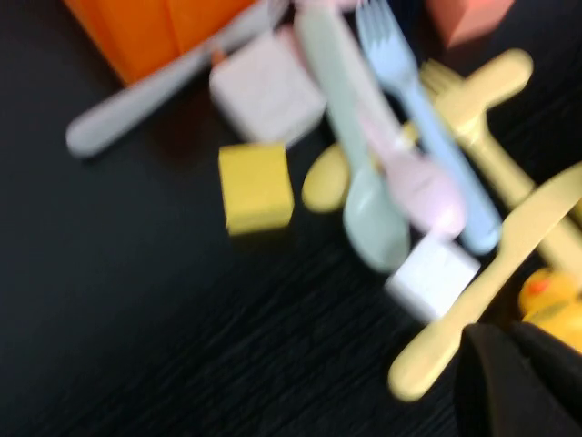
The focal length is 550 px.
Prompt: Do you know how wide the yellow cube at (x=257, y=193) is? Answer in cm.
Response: About 4 centimeters.

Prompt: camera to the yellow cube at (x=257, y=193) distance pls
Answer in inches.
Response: Depth: 12 inches.

